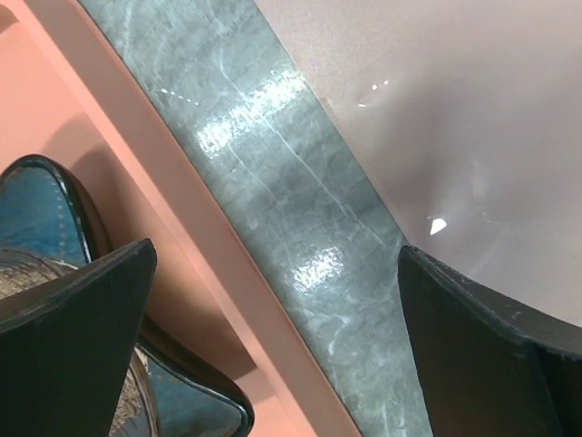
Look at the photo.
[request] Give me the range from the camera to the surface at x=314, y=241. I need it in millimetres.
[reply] approx. 223 mm
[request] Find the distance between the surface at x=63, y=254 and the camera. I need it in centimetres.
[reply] approx. 18.8 cm
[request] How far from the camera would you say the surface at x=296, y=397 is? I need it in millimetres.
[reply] approx. 207 mm
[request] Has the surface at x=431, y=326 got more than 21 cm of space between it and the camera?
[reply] nope
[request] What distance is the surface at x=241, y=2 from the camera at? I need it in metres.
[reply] approx. 0.199 m
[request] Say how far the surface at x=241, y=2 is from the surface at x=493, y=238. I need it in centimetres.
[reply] approx. 16.2 cm
